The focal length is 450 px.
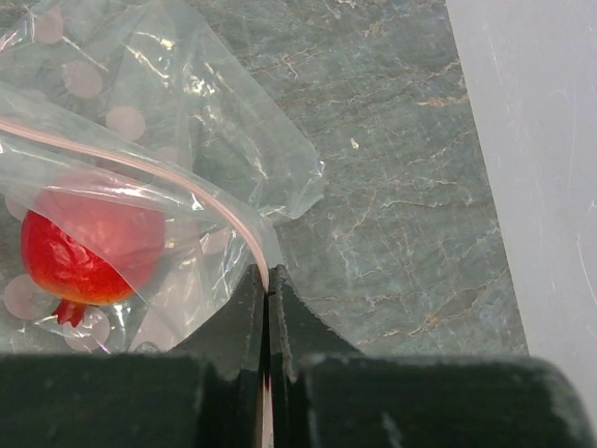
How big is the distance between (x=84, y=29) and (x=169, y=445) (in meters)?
0.345

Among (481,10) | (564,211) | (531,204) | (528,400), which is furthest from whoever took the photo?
(481,10)

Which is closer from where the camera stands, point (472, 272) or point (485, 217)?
point (472, 272)

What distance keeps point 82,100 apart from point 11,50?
0.176 feet

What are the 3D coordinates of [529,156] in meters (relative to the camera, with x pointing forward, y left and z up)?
(0.458, -0.229, 0.067)

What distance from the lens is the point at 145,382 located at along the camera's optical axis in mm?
32

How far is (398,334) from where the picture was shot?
1.147 ft

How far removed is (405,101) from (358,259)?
0.166m

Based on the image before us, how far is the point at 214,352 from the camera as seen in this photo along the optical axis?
78mm

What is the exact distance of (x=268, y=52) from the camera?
1.212 feet

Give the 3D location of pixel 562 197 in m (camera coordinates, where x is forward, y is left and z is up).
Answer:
(0.428, -0.244, 0.025)

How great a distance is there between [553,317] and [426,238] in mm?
151

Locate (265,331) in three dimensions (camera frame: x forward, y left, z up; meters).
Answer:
(0.097, 0.007, -0.023)

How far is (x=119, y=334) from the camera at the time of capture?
0.856ft

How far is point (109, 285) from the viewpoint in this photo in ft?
0.762

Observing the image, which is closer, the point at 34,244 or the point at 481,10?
the point at 34,244

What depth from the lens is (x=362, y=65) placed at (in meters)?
0.411

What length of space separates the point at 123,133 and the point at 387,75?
250mm

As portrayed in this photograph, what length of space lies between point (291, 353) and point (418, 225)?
328 millimetres

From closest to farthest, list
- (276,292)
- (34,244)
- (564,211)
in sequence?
(276,292) → (34,244) → (564,211)

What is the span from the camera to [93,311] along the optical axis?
0.258m

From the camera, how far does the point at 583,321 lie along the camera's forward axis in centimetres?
40.9

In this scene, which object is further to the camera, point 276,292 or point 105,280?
point 105,280
